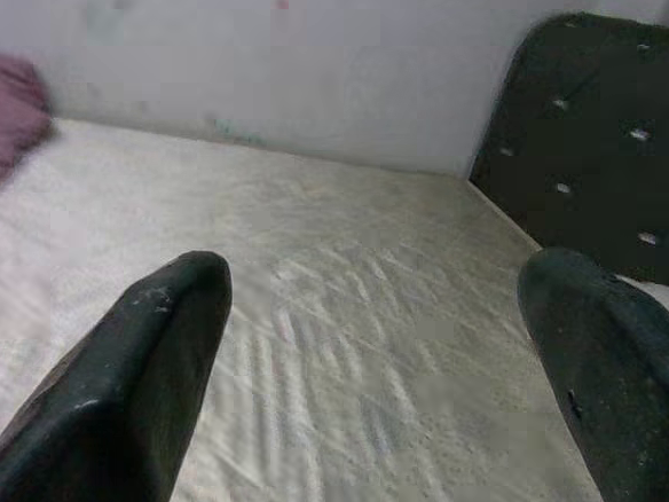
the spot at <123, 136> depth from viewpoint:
120.8 centimetres.
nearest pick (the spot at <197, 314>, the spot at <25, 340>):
The spot at <197, 314>.
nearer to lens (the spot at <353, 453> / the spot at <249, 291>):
The spot at <353, 453>.
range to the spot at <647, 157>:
94.0 centimetres.
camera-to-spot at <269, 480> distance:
50.7 centimetres.
